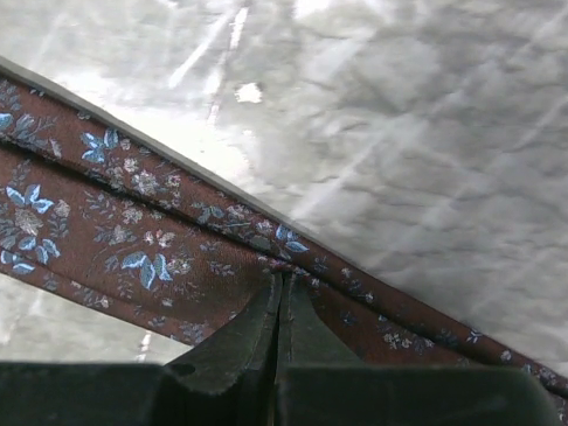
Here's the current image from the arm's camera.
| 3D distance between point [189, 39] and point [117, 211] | 56 millimetres |
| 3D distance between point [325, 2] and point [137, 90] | 59 millimetres |
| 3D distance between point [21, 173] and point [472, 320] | 151 millimetres |
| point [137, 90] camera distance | 137 millimetres |
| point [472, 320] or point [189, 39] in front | point [189, 39] |
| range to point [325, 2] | 123 millimetres |
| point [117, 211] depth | 144 millimetres |
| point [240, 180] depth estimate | 143 millimetres |
